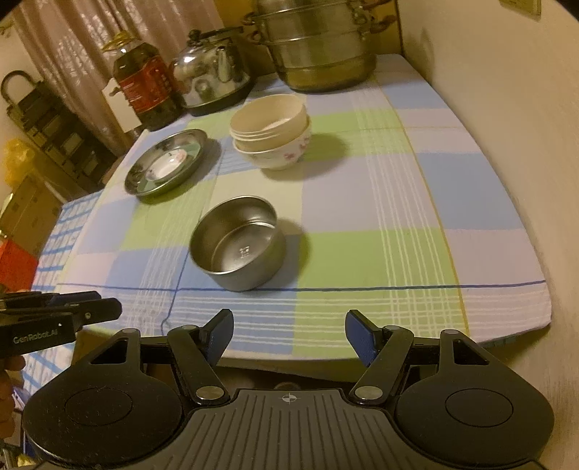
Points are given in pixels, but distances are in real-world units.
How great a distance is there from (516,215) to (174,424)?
0.391 meters

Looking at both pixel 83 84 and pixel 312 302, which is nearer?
pixel 312 302

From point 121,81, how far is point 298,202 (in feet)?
2.218

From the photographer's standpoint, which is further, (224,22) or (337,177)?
(224,22)

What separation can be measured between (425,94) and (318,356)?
1.786 ft

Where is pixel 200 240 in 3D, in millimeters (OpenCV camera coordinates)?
(-110, -12, 331)

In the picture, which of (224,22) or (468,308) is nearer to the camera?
(468,308)

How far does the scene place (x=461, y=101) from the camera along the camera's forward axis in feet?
1.207

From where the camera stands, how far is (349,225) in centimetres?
32.3

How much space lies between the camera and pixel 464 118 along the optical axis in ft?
1.232

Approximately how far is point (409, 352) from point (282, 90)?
2.287 feet

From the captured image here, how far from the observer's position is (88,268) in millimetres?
440

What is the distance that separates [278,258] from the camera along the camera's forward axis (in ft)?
1.000

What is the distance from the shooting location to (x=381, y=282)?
0.271 m

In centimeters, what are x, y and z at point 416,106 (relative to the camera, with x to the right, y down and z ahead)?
(25.2, -28.0, 43.3)

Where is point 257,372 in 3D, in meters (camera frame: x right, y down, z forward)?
(-0.033, 0.132, 0.268)

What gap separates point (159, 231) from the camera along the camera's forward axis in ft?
1.414

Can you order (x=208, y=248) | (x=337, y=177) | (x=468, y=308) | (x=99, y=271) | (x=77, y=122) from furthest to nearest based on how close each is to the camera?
(x=77, y=122) → (x=99, y=271) → (x=337, y=177) → (x=208, y=248) → (x=468, y=308)

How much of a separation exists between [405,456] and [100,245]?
0.600 meters

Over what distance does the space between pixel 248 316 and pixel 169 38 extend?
6.092ft

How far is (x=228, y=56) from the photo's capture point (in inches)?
22.19

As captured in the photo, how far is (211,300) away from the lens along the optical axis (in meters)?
0.319

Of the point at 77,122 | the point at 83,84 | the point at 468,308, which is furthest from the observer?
the point at 77,122
